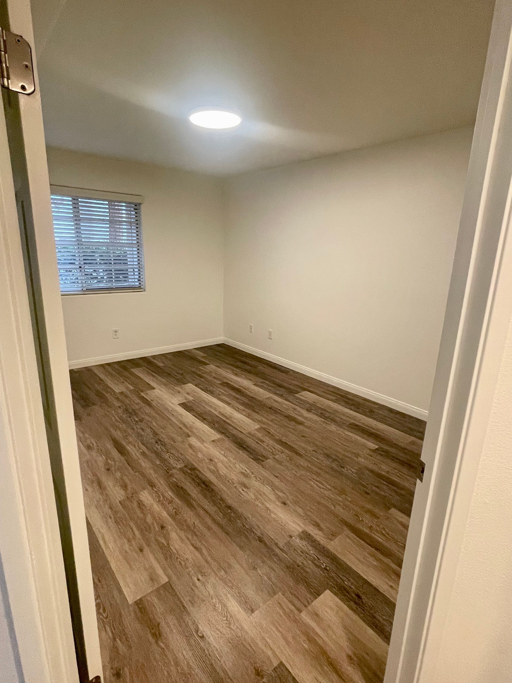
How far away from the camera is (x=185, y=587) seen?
151 cm

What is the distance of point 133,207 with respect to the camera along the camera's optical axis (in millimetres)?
4164

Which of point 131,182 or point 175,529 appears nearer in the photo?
point 175,529

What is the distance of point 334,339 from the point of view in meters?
3.73

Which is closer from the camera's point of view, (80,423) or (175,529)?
(175,529)

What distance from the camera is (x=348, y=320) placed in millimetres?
3555

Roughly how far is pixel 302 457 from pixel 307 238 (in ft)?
7.83

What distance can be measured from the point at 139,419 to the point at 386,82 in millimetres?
2887

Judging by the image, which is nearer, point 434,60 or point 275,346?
point 434,60

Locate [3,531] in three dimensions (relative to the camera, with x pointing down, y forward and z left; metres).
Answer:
(0.34, 0.62, 0.45)

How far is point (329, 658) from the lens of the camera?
126 centimetres

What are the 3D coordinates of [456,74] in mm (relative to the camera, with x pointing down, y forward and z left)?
(-1376, 1788, -1034)

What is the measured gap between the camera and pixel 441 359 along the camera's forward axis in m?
0.73

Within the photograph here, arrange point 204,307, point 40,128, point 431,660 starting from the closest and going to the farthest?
1. point 40,128
2. point 431,660
3. point 204,307

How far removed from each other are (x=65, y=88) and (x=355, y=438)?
3.07 metres

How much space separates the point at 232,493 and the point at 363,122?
270 cm

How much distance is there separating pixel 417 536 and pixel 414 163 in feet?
9.81

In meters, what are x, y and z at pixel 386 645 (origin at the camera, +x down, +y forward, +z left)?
(1.14, 1.30, -0.49)

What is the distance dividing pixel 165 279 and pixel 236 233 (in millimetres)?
1161

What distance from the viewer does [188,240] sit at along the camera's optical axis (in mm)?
4656

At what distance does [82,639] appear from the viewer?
35.0 inches

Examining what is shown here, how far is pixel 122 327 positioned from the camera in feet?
14.3

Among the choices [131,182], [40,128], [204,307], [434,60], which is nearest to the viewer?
[40,128]
